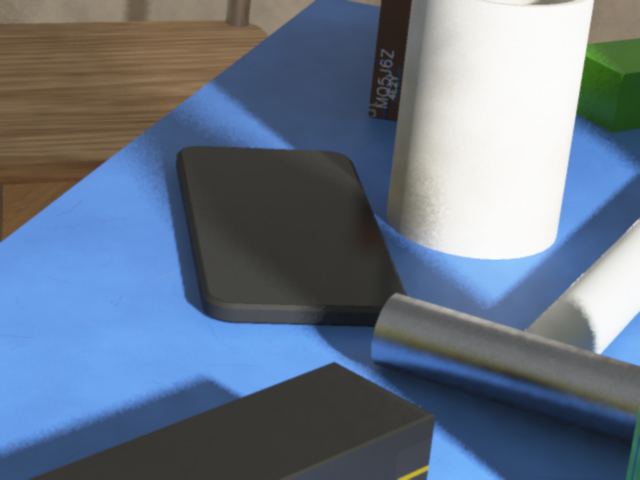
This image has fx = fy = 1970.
Next: the phone seen at x=284, y=237 or the surface at x=576, y=398, which is closer to the camera?
the surface at x=576, y=398
please estimate depth for the mug seen at x=486, y=124
about 30.4 inches
How far is the surface at x=606, y=338 from me, looking through this camera?
about 27.7 inches
Depth of the surface at x=532, y=202 from the viewer?
about 31.1 inches
please estimate depth for the surface at x=455, y=231
about 31.2 inches
